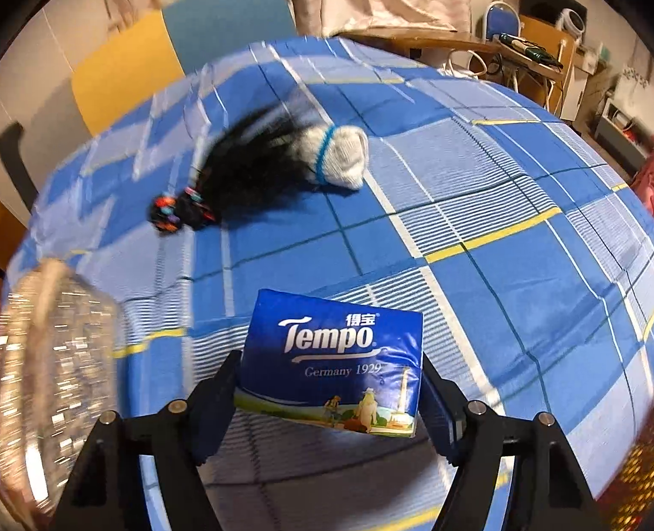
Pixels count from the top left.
- Looking at this photo, is pixel (362,191) or pixel (239,393) farther from where the picture was taken?
a. pixel (239,393)
b. pixel (362,191)
- b.
- depth check: pixel (322,468) beyond pixel (197,213)?
a. No
b. Yes
- a.
- Depth estimate for pixel (157,352), please.
a. 306 mm
b. 158 mm
- b.
- From the camera, how far is pixel (189,245)?
a. 100 mm
b. 463 mm
c. 995 mm
d. 215 mm
- d.
- Give the depth of pixel (175,426) relative to the camera.
a. 57 mm
b. 16 mm
c. 30 mm
- a.
- Distance, pixel (197,213) to pixel (175,426)?
a. 411 mm
b. 93 mm
c. 44 mm
d. 195 mm
- d.
